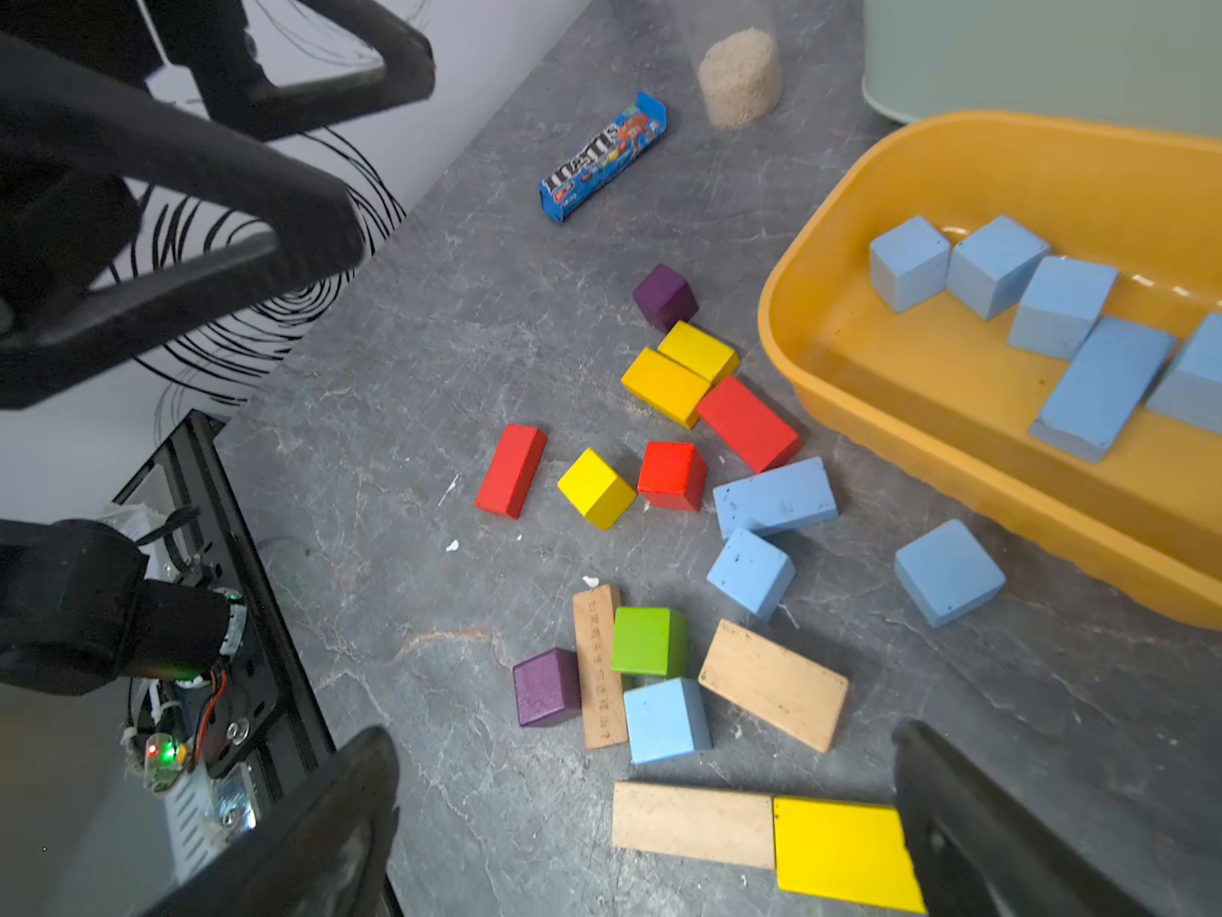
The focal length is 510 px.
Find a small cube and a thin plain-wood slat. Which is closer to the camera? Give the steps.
Small cube: pixel (751, 572), depth: about 24.5 cm
Thin plain-wood slat: pixel (601, 666), depth: about 27.2 cm
Comparison: 24.5 < 27.2
Closer to the camera: small cube
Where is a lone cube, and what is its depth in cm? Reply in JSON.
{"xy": [948, 572], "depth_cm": 21.4}
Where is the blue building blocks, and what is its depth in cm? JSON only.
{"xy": [991, 265], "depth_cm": 25.4}
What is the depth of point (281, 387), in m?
0.541
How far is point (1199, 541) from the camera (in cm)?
20.7
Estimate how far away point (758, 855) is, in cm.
21.4
